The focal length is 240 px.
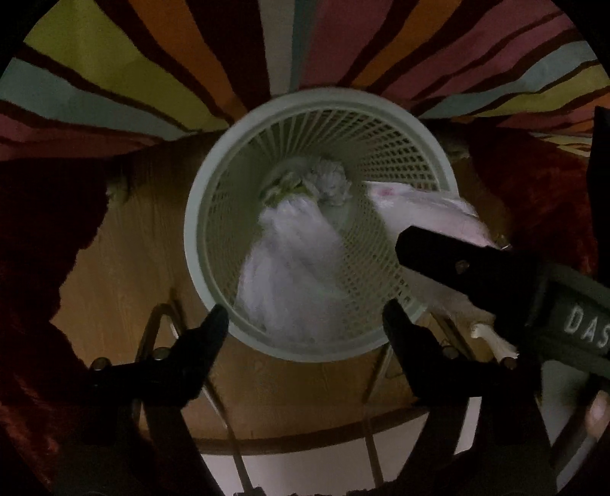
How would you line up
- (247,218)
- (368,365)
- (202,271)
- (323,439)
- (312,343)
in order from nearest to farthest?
(202,271), (312,343), (247,218), (368,365), (323,439)

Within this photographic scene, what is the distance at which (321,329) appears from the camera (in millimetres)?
250

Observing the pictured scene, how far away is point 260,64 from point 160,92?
5.9 cm

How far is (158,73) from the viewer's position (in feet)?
0.235

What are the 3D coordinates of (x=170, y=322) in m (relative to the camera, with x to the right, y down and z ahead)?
(-0.275, 0.151, 0.408)

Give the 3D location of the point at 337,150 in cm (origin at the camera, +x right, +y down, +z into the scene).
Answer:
(4.6, -14.0, 31.6)

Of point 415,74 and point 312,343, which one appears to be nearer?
point 415,74

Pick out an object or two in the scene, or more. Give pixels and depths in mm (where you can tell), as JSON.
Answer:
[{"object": "wooden table", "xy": [126, 244], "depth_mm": 370}, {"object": "crumpled white paper ball", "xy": [294, 267]}, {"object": "pale green mesh waste basket", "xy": [214, 198]}, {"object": "striped cushion", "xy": [153, 69]}]

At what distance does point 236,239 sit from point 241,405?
0.579m

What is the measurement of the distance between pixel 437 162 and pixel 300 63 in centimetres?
14.6

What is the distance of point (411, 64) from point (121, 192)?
45.4 centimetres

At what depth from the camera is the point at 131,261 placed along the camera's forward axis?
1.256ft

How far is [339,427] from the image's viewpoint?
0.693 metres

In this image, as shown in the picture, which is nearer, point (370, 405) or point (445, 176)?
point (445, 176)

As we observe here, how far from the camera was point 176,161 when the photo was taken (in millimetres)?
340

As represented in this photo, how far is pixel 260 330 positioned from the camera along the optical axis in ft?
0.706

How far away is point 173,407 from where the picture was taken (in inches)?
2.00

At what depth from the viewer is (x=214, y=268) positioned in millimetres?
195
